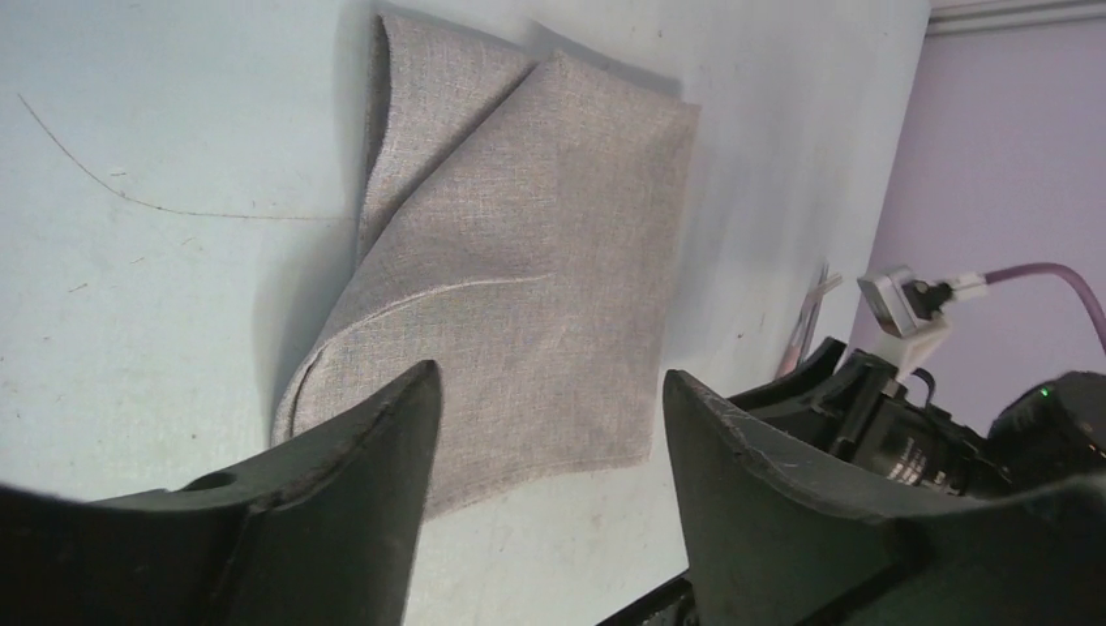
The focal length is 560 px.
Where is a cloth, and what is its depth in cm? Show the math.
Pixel: (519, 224)
Edge pixels: (441, 513), (564, 55)
Size in the image = sqrt((564 - 441)^2 + (513 - 55)^2) = 474 px
Real size ≈ 26.1 cm
Distance = focal length * real size / size in the image = 560 * 26.1 / 474 = 30.8 cm
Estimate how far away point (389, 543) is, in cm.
10.6
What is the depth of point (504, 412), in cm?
33.1
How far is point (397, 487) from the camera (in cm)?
11.0
